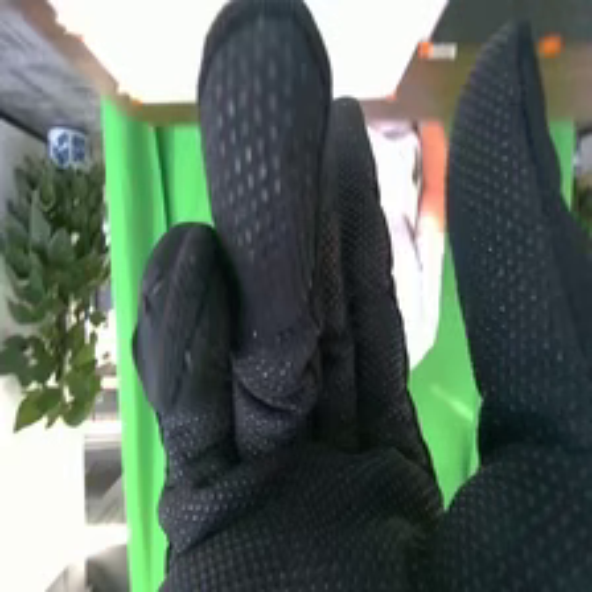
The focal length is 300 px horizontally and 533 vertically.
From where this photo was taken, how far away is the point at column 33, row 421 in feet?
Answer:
6.3
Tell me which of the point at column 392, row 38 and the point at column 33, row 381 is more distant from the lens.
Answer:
point at column 33, row 381
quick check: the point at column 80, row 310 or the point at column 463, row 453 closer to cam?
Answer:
point at column 463, row 453
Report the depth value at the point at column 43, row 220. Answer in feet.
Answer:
6.2
